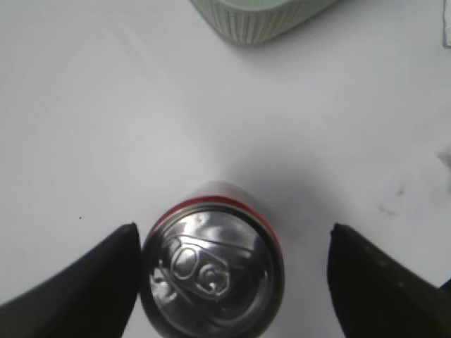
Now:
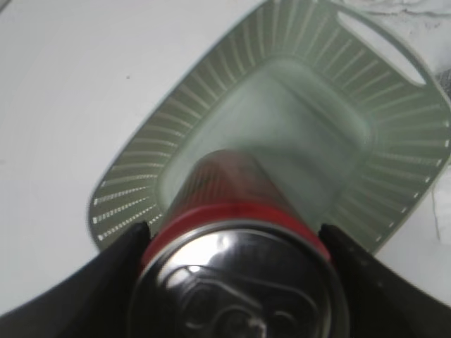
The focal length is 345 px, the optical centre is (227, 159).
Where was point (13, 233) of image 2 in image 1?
out of view
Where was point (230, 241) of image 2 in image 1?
moved
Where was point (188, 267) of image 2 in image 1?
moved
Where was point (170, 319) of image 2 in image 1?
moved
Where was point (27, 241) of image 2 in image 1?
out of view
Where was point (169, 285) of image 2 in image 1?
moved
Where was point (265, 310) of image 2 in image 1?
moved
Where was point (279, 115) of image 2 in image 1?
out of view
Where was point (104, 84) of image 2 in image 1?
out of view
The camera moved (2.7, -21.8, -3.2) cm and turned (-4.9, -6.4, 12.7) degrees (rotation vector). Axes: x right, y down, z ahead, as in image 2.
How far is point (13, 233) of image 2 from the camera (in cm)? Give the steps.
Match in image 1: out of view, so can't triangulate
Estimated depth: about 30.1 cm
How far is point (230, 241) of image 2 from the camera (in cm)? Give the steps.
Match in image 1: it moved, so can't triangulate
Estimated depth: about 8.6 cm
